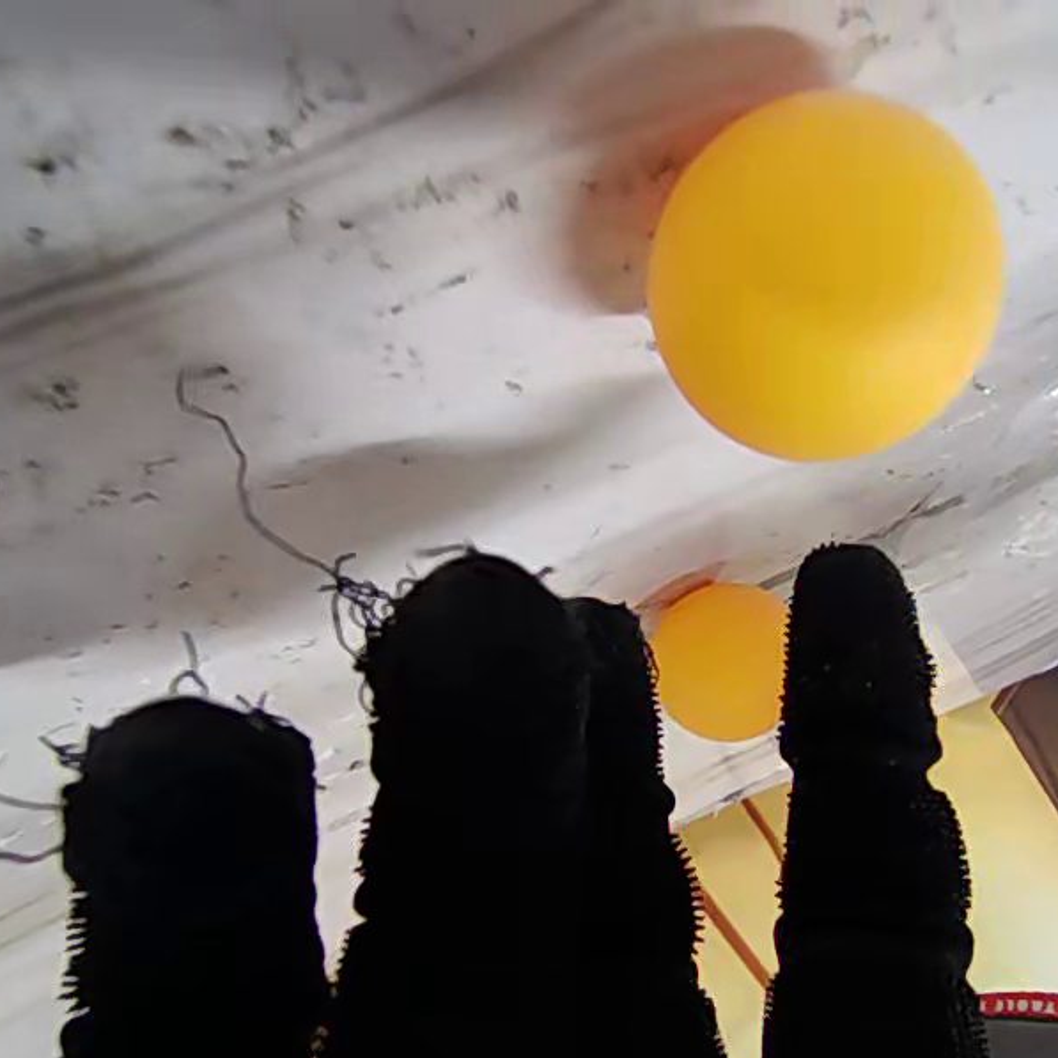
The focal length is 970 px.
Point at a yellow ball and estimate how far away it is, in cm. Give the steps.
Pixel: (824, 263)
Edge pixels: (656, 234), (997, 319)
Size in the image = √((997 − 656)² + (319 − 234)²) = 351 px
Physical size ≈ 3.7 cm
Depth = focal length × physical size ÷ size in the image = 970 × 3.7 ÷ 351 = 10.2 cm
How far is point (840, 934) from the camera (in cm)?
11.6
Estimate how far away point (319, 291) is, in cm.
10.4
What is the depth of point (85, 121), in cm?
7.7
